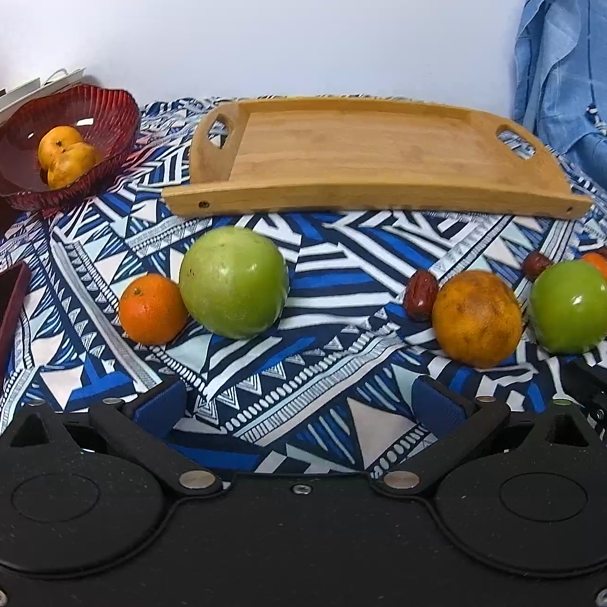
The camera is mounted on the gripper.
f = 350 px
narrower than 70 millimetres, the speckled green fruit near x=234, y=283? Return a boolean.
True

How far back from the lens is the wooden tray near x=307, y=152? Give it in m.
It's roughly 0.318 metres from the lens.

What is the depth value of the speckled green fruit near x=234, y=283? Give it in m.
About 0.160 metres.

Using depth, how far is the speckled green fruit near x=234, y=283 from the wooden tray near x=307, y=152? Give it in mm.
Just about 208 millimetres.

